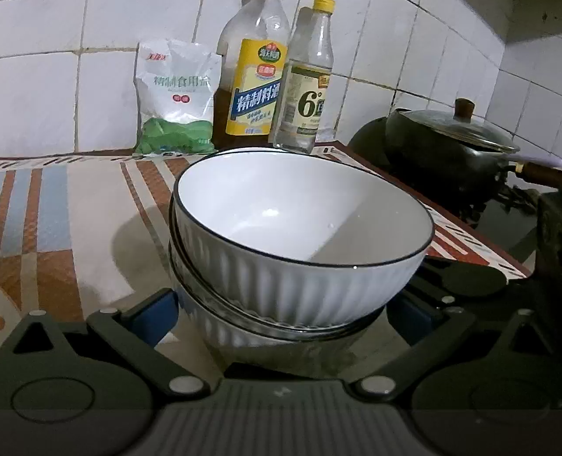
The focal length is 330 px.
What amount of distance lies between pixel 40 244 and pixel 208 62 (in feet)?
0.997

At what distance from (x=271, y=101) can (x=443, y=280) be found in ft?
1.116

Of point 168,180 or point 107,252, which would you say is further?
point 168,180

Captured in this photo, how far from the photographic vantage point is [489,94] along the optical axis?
0.927 meters

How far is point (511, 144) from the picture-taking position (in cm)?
46.3

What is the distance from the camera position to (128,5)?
0.296 metres

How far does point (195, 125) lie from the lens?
1.269 ft

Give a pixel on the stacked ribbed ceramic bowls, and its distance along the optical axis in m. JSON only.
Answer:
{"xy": [298, 245], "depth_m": 0.196}

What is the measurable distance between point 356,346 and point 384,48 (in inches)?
22.94

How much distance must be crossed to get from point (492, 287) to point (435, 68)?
72.4 cm

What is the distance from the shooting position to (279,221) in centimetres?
19.7

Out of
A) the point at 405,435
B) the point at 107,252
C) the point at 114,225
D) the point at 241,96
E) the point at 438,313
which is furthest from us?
the point at 241,96

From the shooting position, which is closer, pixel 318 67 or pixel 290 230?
pixel 290 230

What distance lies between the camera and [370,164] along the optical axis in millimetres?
552

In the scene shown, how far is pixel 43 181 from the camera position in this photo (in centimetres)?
27.7

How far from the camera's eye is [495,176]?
456 mm

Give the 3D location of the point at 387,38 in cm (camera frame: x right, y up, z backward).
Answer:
(21.3, 37.4, -54.7)

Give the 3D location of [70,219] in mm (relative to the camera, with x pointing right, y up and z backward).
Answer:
(-183, 6, -243)
